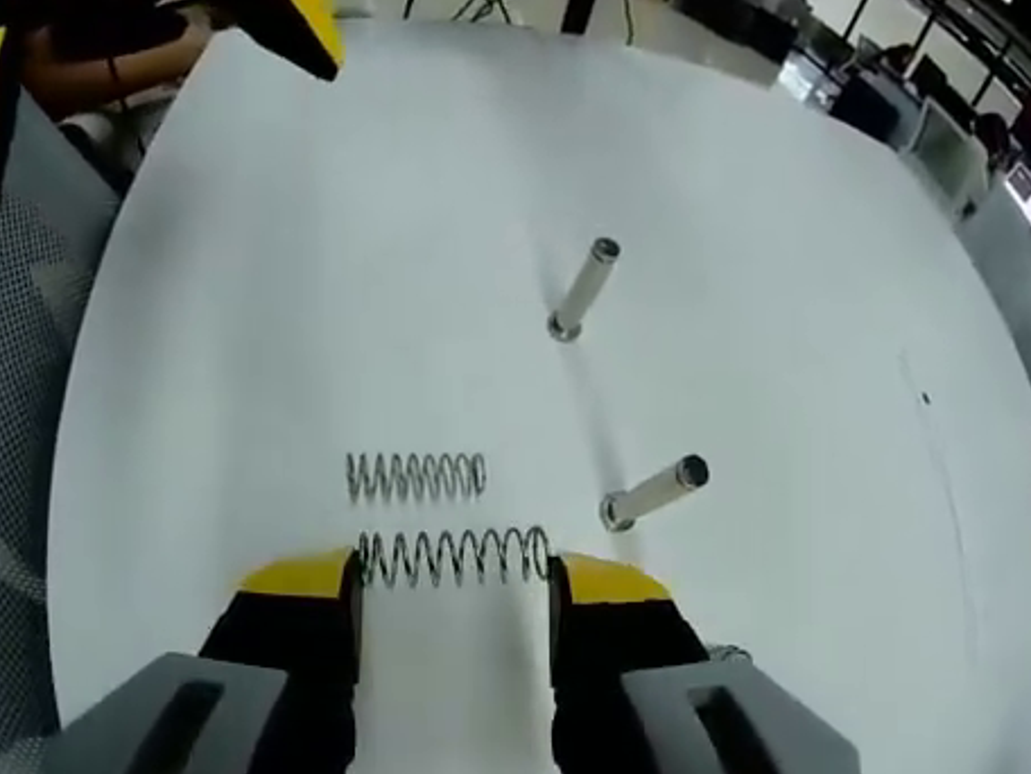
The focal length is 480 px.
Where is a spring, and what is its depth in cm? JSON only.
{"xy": [385, 476], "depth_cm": 18.2}
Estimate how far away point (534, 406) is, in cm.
20.7
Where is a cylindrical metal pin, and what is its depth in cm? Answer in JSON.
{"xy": [566, 322], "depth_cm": 21.9}
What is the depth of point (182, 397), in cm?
18.6
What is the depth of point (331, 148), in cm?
28.4
